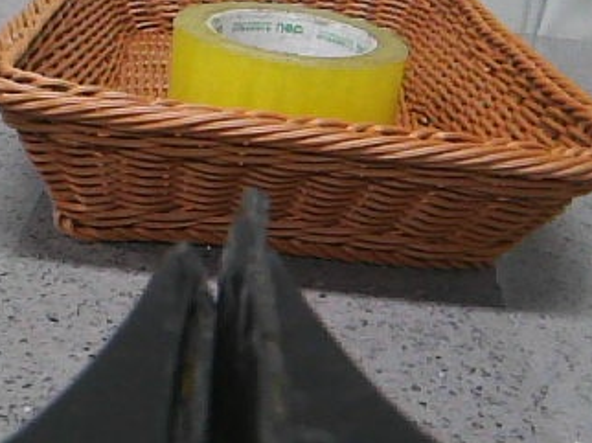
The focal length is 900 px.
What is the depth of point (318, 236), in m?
0.340
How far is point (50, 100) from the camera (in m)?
0.297
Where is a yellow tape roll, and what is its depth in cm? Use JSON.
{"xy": [291, 59], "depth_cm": 38.1}
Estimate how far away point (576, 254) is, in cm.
38.7
